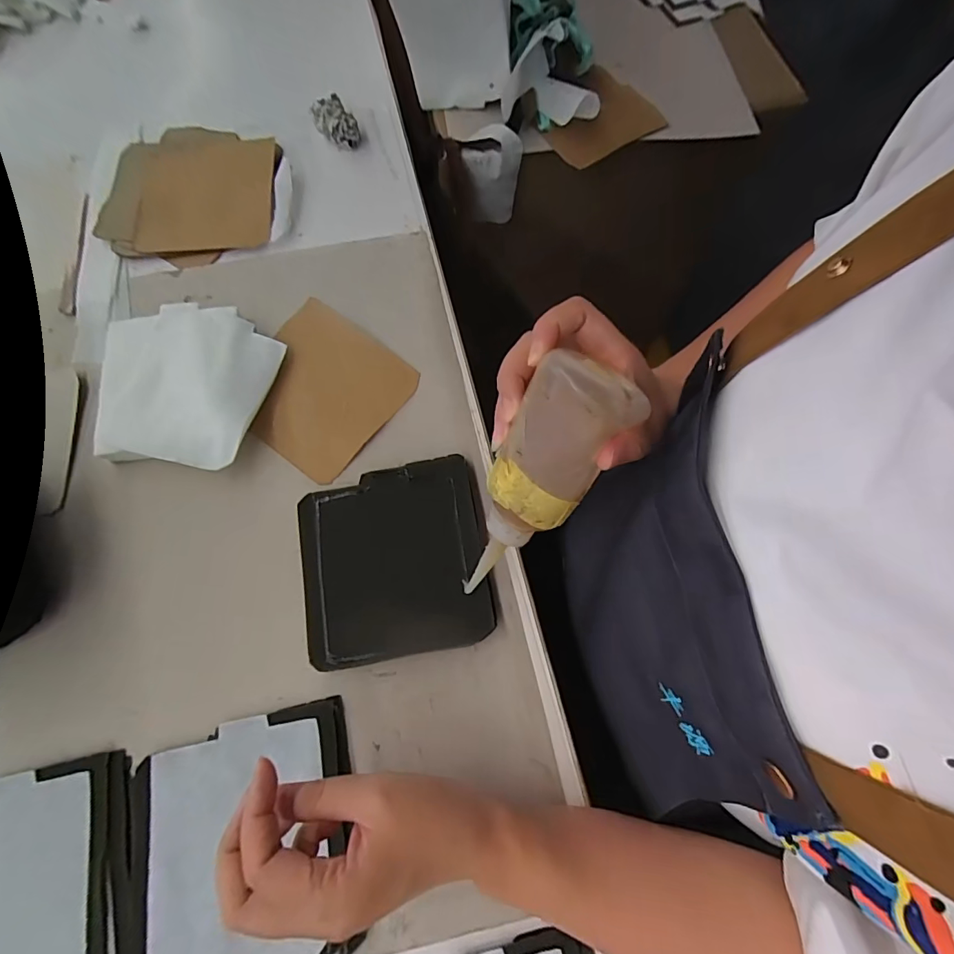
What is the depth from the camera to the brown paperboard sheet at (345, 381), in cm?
40.1
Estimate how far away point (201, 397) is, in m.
0.374
